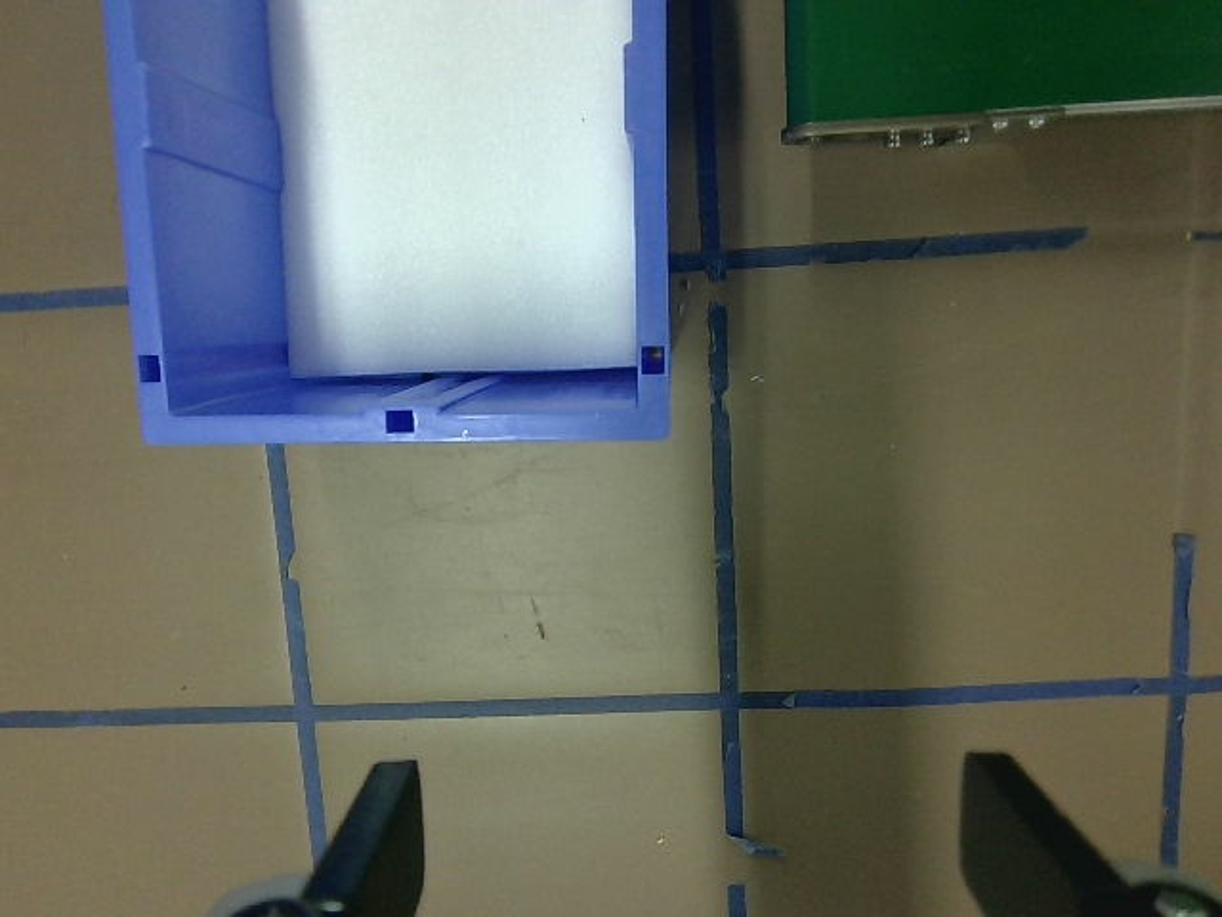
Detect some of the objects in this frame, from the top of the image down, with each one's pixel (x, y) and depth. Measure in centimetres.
- green board: [867, 63]; 36.9 cm
- blue plastic bin: [201, 178]; 36.2 cm
- white foam sheet: [459, 184]; 42.5 cm

